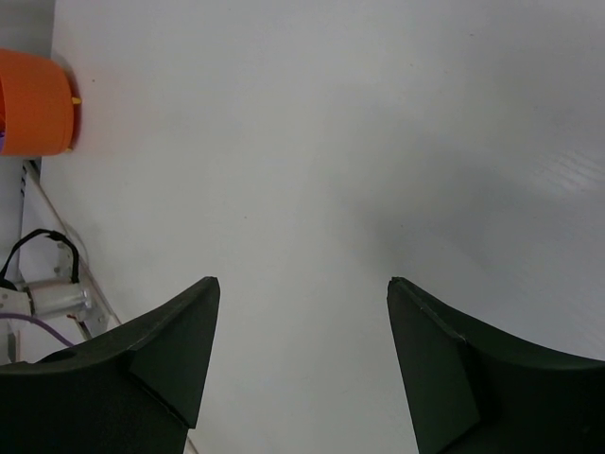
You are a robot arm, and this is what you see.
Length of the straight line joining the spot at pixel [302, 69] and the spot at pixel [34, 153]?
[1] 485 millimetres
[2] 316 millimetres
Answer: [1]
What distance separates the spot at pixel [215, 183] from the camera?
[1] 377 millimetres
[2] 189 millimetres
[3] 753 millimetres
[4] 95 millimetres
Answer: [1]
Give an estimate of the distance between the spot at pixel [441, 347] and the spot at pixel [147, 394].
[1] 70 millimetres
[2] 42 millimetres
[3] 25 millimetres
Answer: [1]
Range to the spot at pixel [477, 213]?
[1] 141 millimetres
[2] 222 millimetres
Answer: [2]
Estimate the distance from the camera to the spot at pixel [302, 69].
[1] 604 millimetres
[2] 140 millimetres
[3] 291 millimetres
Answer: [3]
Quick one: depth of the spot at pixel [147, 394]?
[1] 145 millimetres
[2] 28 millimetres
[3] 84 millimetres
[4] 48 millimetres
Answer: [3]
